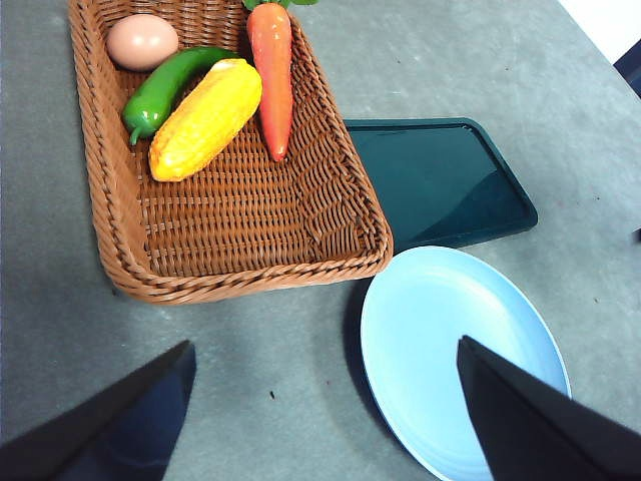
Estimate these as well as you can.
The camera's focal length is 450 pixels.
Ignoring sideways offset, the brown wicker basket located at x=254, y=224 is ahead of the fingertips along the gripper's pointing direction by 24.8 cm.
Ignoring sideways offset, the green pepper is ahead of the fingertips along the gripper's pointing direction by 25.9 cm.
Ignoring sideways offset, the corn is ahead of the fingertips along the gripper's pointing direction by 25.2 cm.
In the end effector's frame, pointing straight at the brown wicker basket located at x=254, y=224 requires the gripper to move down.
